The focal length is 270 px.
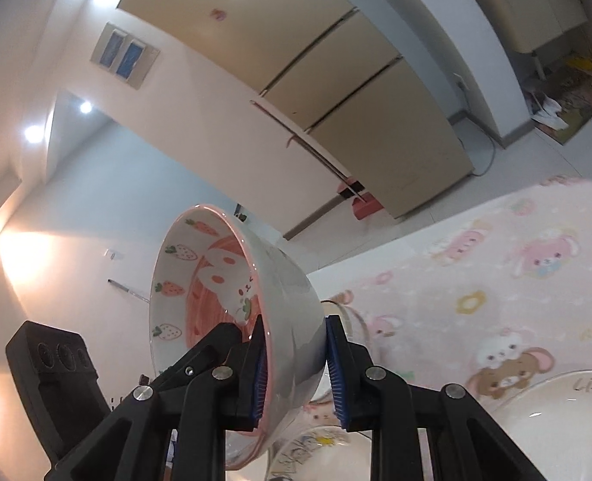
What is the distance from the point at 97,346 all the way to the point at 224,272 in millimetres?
2499

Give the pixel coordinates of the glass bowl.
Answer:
(554,438)

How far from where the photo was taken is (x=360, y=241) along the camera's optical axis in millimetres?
1536

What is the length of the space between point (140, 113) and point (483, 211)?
76.05 inches

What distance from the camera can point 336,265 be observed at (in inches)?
17.59

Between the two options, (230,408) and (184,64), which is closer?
(230,408)

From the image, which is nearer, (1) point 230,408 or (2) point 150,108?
(1) point 230,408

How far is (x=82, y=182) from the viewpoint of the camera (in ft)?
7.215

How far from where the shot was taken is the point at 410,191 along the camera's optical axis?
1211mm

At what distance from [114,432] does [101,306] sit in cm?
261.3

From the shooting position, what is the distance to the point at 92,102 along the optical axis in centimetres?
131.5

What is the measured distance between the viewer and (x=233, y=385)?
2.80 inches

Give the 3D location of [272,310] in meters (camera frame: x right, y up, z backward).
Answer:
(-0.007, -0.022, -0.080)

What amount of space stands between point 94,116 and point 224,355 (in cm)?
340.3

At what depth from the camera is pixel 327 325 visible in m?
0.107

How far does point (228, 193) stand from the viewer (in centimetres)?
192.4

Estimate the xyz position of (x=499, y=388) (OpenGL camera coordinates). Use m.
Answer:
(0.189, -0.134, -0.162)

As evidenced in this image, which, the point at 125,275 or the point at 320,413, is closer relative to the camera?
the point at 320,413
